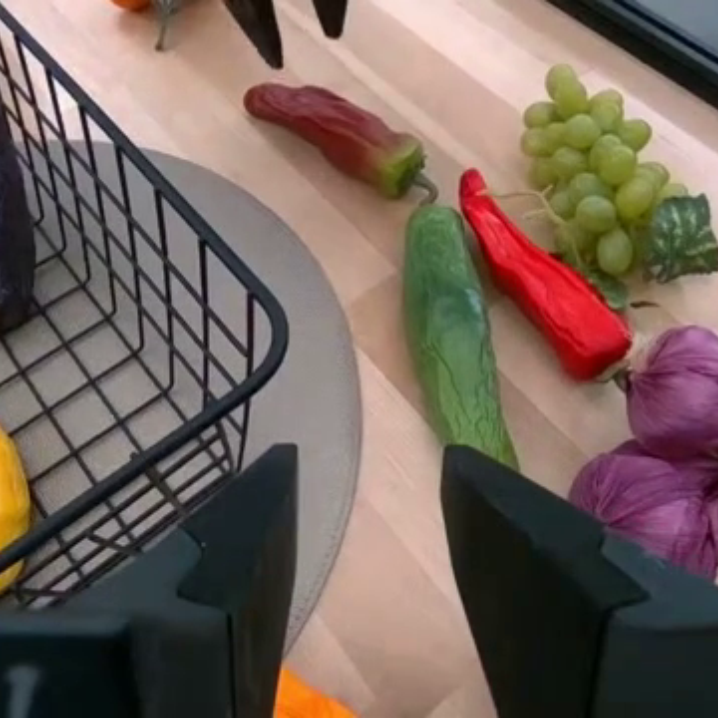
Suppose two grippers wait at opposite side edges of the image. Which one, left or right, has the longer reach to the red pepper at (549,290)?
left
Would the red pepper at (549,290) have to move rightward in the picture to reach its centre?
no
